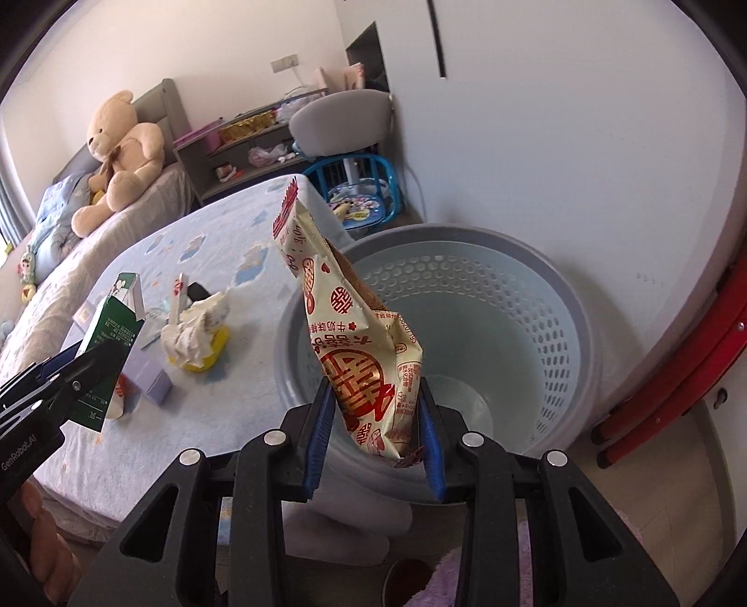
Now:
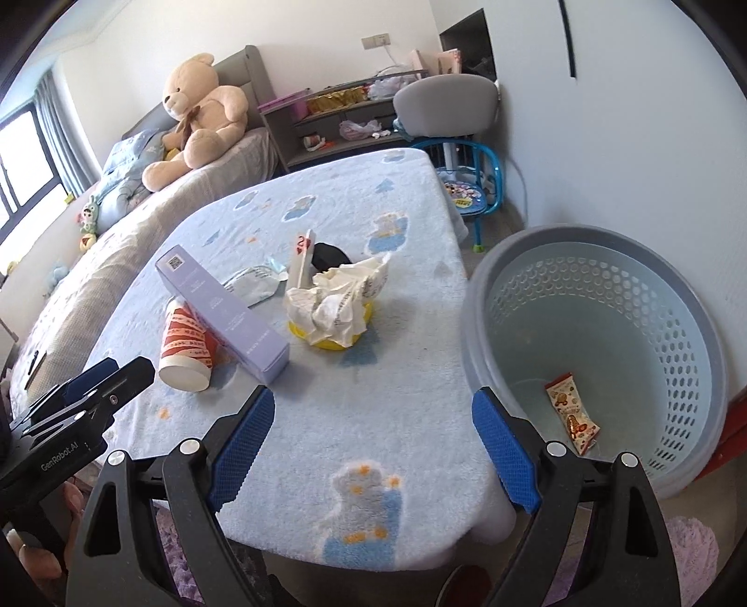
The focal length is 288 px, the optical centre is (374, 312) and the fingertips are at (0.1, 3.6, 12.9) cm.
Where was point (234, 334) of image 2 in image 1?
[127, 366]
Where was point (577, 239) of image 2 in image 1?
[425, 238]
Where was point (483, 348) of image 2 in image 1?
[282, 358]
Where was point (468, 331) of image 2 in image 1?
[277, 345]
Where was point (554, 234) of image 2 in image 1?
[397, 237]
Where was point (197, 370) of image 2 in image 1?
[113, 401]
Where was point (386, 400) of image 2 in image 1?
[231, 407]
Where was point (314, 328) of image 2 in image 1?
[178, 355]
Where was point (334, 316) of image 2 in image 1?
[187, 344]
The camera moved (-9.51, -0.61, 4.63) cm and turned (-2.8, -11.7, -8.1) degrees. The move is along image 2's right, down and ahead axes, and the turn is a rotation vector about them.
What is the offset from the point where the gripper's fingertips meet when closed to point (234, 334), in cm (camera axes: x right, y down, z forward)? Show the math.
Match in image 1: (127, 366)
Lens distortion: too large to triangulate
Depth by eye ~ 19.8 cm
Right of the camera ~ -10.6 cm
Down from the camera ~ 1.6 cm
From the fingertips = (right, down, depth) - fingertips = (-10.6, 1.6, 19.8) - (0.1, 3.6, 12.9) = (-10.7, -2.0, 6.9) cm
Between the fingers? no
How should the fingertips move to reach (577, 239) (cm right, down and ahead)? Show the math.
Match in image 1: (425, 238)
Lens distortion: too large to triangulate
Depth by eye ~ 23.6 cm
Right of the camera ~ 21.0 cm
Down from the camera ~ -7.6 cm
From the fingertips = (right, down, depth) - fingertips = (21.0, -7.6, 23.6) - (0.1, 3.6, 12.9) = (20.9, -11.2, 10.7) cm
Between the fingers? no
